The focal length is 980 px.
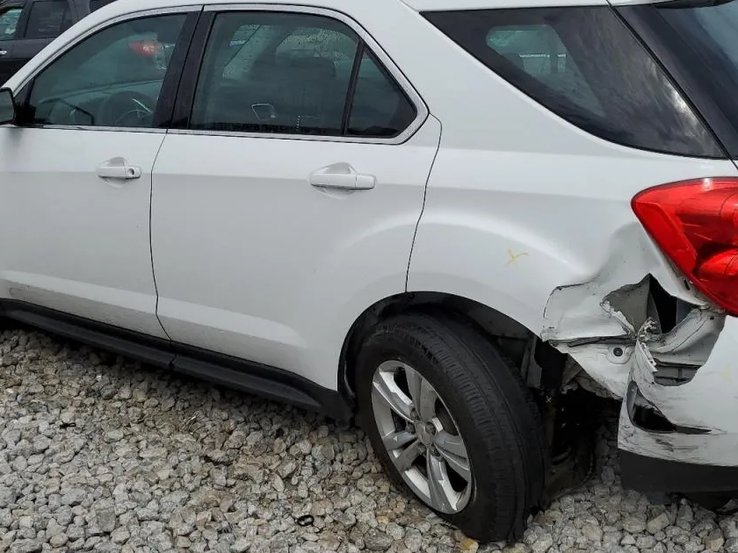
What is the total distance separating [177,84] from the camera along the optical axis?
12.2 feet

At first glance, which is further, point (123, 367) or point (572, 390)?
point (123, 367)

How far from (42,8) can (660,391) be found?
10.9 metres

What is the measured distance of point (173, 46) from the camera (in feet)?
12.5

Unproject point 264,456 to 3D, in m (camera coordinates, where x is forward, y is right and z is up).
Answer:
(3.90, -0.41, -0.71)

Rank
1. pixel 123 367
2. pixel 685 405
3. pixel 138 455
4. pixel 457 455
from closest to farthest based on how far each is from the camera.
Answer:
1. pixel 685 405
2. pixel 457 455
3. pixel 138 455
4. pixel 123 367

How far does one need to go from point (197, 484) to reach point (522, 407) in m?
1.40

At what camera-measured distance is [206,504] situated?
11.8 feet

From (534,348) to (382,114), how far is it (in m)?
0.88

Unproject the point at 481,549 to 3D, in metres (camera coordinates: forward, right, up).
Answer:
(3.21, 0.37, -0.89)

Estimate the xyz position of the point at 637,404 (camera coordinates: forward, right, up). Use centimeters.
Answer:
(270, 74, -35)

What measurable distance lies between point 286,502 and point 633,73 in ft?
6.40

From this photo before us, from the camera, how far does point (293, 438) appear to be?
13.2ft

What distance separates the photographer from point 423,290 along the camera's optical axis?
2989 mm

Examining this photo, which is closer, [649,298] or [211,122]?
[649,298]

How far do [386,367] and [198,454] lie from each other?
43.5 inches

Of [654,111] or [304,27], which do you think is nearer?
[654,111]

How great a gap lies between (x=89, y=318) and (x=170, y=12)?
1.35 m

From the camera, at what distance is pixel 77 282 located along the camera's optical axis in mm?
4155

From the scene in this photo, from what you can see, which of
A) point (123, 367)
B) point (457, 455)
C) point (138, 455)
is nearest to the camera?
point (457, 455)

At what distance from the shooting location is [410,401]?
10.6ft

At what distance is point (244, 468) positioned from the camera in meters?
3.82

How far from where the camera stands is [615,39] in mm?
2703
